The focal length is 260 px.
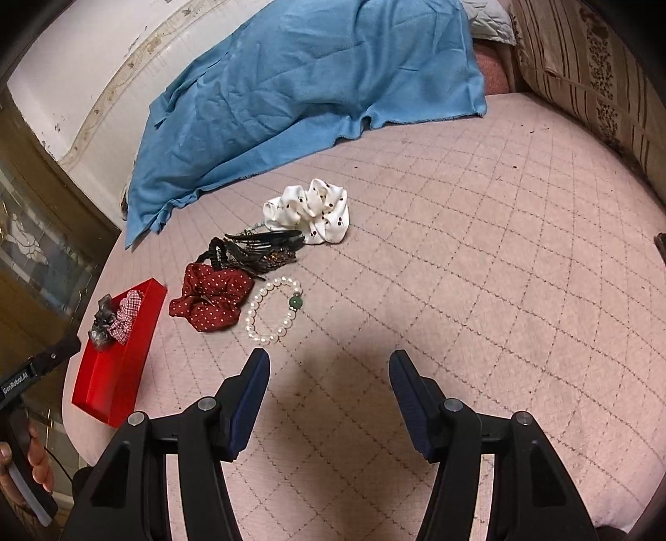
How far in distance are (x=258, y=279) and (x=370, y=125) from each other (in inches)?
13.03

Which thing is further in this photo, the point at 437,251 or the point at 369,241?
the point at 369,241

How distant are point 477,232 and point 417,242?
0.188 ft

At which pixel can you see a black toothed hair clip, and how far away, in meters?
(258,246), 0.262 meters

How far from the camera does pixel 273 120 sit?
1.362 ft

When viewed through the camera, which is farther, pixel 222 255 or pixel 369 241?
pixel 222 255

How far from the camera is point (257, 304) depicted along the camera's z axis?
0.256 m

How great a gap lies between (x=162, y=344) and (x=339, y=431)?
0.266 metres

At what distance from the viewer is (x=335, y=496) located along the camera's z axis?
0.417 ft

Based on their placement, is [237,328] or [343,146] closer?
[237,328]

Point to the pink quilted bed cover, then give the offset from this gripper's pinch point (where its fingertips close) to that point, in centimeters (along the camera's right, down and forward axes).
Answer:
(478, 258), offset (12.2, -6.0, 5.4)

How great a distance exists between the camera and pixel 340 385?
0.176 metres

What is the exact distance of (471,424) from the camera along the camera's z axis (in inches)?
2.46

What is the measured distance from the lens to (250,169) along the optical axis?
1.540 feet

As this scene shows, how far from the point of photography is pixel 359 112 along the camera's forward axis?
0.406 meters

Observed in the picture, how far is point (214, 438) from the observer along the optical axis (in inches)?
2.50

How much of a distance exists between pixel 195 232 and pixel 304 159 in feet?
0.792

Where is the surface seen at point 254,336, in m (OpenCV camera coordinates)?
(-0.071, 0.046, 0.234)

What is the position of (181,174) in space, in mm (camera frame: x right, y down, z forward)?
(-357, -273, 500)
